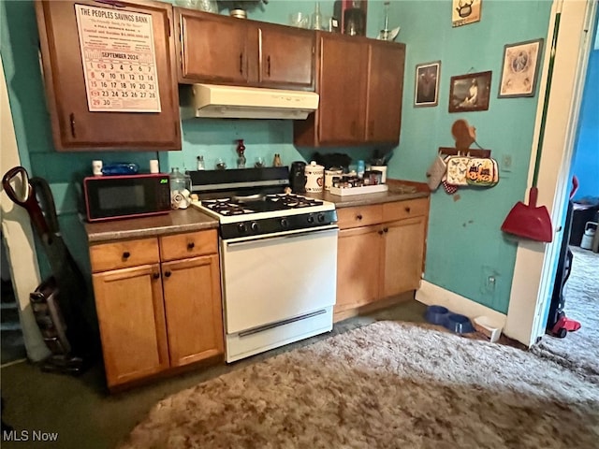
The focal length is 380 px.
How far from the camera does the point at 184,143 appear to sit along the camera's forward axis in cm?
262

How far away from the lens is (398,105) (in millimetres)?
3189

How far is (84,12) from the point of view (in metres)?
1.91

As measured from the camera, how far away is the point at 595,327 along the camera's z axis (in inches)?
113

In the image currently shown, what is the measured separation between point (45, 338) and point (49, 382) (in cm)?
25

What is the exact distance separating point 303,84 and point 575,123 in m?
1.68

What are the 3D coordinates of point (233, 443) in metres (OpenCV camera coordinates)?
(-0.31, 1.03, 1.80)

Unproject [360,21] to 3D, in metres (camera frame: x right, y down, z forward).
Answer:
(0.47, -1.57, 2.97)

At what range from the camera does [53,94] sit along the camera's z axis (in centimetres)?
192

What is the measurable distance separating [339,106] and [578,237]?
159 inches

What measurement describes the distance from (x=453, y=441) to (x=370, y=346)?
84cm

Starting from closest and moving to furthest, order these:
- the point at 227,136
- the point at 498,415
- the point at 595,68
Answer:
the point at 498,415
the point at 227,136
the point at 595,68

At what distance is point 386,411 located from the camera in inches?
78.8

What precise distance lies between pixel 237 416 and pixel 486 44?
277 centimetres

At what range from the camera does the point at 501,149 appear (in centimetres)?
258

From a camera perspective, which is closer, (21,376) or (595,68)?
(21,376)

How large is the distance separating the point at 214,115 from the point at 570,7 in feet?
7.03

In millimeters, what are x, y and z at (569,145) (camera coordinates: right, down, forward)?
(1587, -465, 2258)

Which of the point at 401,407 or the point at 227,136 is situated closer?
the point at 401,407

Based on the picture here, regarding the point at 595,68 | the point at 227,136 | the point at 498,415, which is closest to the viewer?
the point at 498,415

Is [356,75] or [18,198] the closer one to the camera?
[18,198]

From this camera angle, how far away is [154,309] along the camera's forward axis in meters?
2.06

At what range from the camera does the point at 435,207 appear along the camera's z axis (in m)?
3.10
